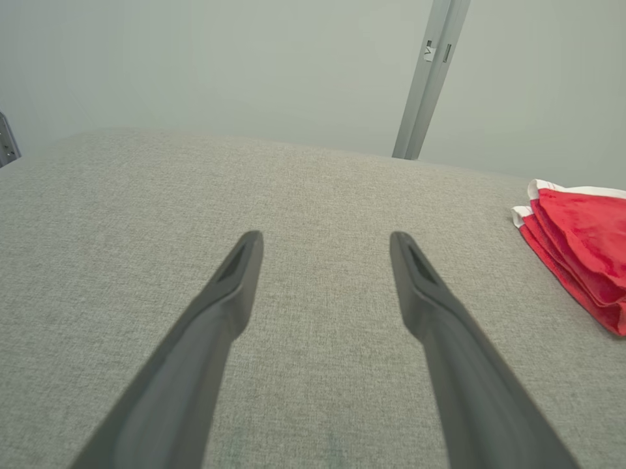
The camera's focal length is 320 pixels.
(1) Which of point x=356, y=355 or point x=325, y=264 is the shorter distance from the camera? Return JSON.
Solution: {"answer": "point x=356, y=355"}
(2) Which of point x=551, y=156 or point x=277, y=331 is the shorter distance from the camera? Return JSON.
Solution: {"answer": "point x=277, y=331"}
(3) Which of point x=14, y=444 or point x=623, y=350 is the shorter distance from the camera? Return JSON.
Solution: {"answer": "point x=14, y=444"}
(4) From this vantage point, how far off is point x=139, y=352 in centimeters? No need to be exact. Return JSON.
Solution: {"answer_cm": 19}
